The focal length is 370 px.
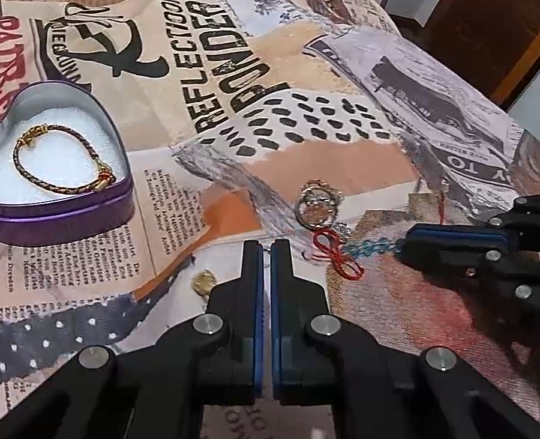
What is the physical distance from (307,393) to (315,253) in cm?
10.5

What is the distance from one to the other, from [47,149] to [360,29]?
15.44 inches

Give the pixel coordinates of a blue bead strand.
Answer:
(372, 247)

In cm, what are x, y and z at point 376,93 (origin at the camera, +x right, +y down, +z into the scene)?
(9.6, -11.0, 30.6)

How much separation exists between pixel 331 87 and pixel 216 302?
20.7 centimetres

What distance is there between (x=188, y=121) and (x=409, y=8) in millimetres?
2231

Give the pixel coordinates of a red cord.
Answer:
(336, 254)

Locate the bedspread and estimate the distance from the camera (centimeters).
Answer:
[207,84], 26.9 centimeters

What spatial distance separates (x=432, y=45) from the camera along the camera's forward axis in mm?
1916

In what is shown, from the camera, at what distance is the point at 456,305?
159mm

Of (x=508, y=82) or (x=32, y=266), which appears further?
(x=508, y=82)

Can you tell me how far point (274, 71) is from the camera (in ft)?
0.841

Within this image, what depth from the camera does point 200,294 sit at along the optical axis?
14.9 centimetres

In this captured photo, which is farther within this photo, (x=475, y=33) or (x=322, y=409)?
(x=475, y=33)

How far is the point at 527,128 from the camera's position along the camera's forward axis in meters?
1.042

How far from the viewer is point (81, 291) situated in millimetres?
163

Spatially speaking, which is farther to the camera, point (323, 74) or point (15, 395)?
point (323, 74)

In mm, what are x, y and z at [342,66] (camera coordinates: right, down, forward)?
(60, -123, 278)

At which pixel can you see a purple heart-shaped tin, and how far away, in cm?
(52, 221), 15.8 cm

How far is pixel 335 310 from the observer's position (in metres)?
0.156

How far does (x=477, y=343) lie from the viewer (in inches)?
5.52
